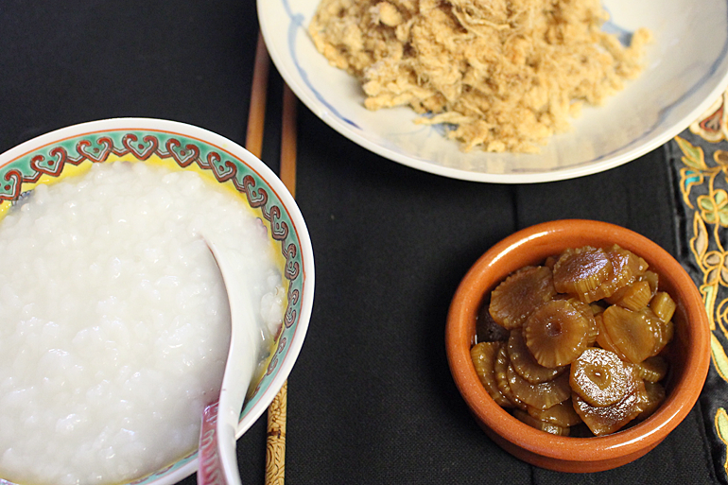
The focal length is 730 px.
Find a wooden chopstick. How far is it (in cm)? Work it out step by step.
Position in the image: (258, 99)
Edge pixels: (253, 154), (262, 35)
Apparent size = √((262 − 253)² + (154 − 35)²) = 119 px
Physical size ≈ 5.4 cm
Depth = focal length × physical size / apparent size = 730 × 5.4 / 119 = 33.1 cm
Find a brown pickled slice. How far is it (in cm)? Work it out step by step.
Position in the image: (611, 412)
Edge pixels: (581, 420), (642, 402)
Apparent size = √((642 − 581)² + (420 − 402)²) = 64 px
Physical size ≈ 2.1 cm
Depth = focal length × physical size / apparent size = 730 × 2.1 / 64 = 24.0 cm
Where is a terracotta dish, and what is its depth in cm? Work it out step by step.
Position in the image: (580, 447)
Edge pixels: (459, 286), (691, 406)
Apparent size = √((691 − 459)² + (406 − 286)²) = 261 px
Physical size ≈ 9.3 cm
Depth = focal length × physical size / apparent size = 730 × 9.3 / 261 = 26.0 cm
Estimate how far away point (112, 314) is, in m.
0.24
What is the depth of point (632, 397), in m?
0.25
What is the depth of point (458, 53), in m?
0.32
